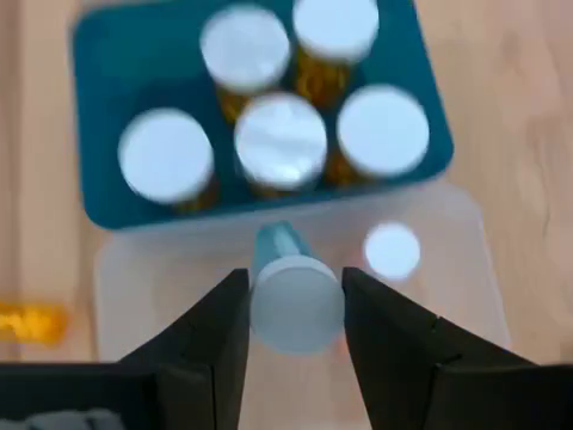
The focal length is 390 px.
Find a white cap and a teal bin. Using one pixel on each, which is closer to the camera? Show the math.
White cap: pixel (382, 126), depth ≈ 19.0 cm
Teal bin: pixel (139, 63), depth ≈ 24.6 cm
Depths: 19.0 < 24.6
Closer to the camera: white cap
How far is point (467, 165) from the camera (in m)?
0.256
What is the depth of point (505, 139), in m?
0.259
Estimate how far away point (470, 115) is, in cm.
26.3
